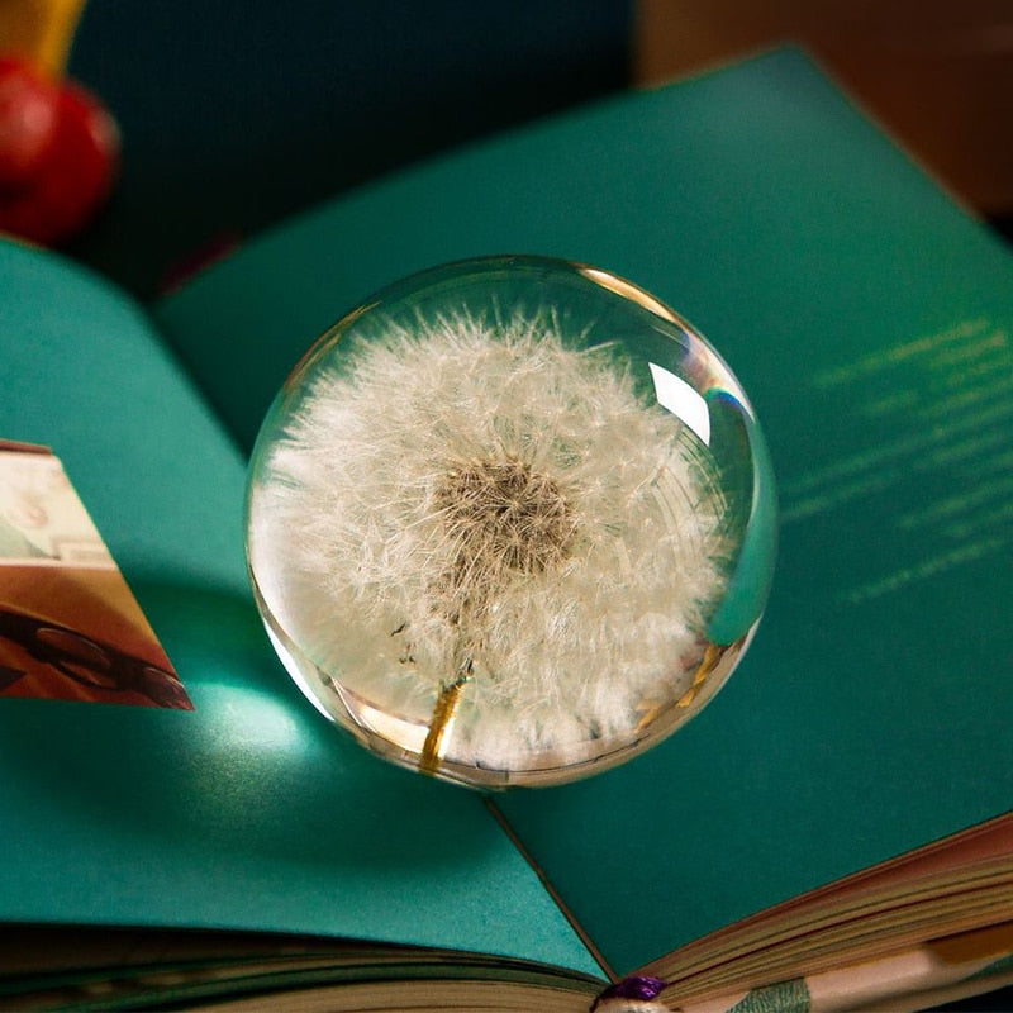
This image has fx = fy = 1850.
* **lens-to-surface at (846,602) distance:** 30.9 cm
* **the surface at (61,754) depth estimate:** 26.3 cm
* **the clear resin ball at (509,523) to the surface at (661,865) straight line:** 6.2 cm
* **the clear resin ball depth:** 25.4 cm
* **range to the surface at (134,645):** 28.2 cm
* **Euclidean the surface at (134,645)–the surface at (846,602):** 11.7 cm
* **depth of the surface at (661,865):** 27.9 cm
